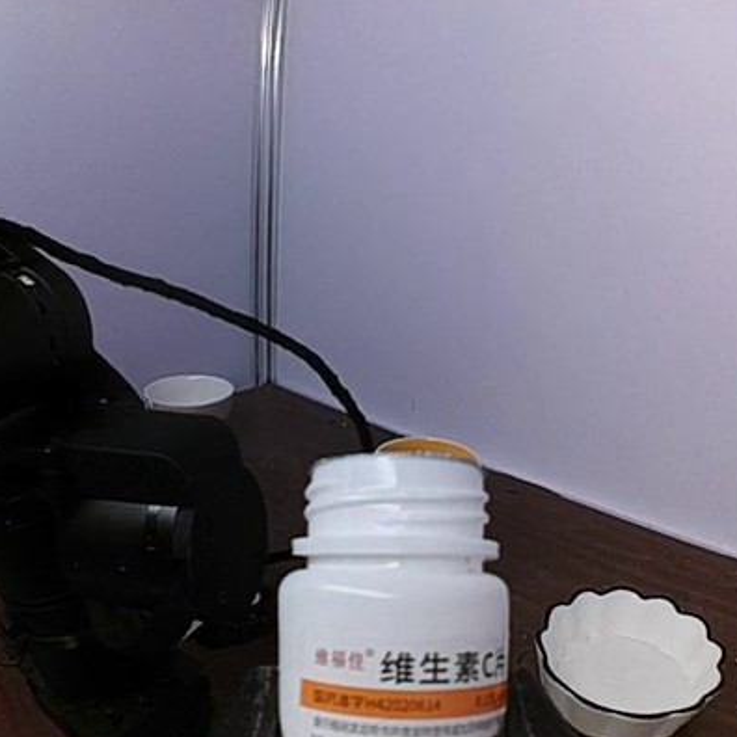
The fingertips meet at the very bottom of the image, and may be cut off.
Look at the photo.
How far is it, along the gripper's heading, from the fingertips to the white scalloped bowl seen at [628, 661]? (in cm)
Approximately 23.1 cm
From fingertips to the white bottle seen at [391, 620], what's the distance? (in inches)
Approximately 1.1 in
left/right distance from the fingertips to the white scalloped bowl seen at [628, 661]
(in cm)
17.9 cm to the right
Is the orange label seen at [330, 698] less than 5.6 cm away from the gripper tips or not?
Yep
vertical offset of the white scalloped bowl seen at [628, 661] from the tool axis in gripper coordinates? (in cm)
28.5 cm down
